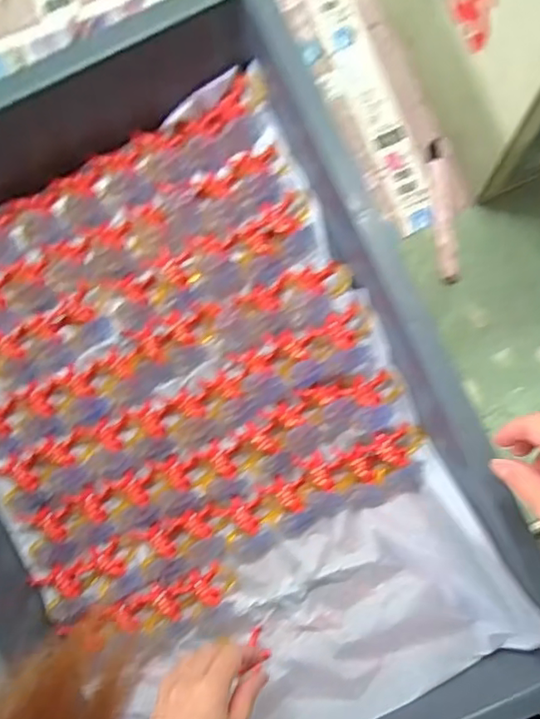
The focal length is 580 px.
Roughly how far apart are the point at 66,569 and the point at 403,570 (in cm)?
30.6

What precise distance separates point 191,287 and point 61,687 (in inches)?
14.76

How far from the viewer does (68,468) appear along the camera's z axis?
509 mm

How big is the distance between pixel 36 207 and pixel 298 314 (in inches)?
10.07

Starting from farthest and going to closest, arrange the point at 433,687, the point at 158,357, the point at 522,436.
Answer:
the point at 158,357, the point at 433,687, the point at 522,436

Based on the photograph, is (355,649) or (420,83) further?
(420,83)

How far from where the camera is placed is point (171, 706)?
34.8 cm

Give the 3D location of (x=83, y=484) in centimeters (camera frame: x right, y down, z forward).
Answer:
(-17.2, 12.1, 52.2)

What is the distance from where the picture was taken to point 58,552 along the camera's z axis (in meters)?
0.502

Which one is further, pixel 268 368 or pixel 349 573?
pixel 268 368

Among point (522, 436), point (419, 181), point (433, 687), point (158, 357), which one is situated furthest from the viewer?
point (419, 181)

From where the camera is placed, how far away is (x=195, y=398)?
532 mm

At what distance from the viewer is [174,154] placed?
1.927ft

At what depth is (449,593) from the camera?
472mm

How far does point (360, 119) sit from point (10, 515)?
504 mm

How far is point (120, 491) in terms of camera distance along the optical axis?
0.530m

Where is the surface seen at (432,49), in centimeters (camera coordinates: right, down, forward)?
(14.4, -25.7, 59.5)

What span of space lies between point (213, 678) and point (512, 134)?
1.547 ft

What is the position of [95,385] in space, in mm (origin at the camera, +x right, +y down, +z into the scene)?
(-161, 33, 545)

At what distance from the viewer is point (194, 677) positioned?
36.2 cm

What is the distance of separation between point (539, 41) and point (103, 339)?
398 mm

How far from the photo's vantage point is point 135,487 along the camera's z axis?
51.6 cm

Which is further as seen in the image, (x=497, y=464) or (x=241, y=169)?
(x=241, y=169)
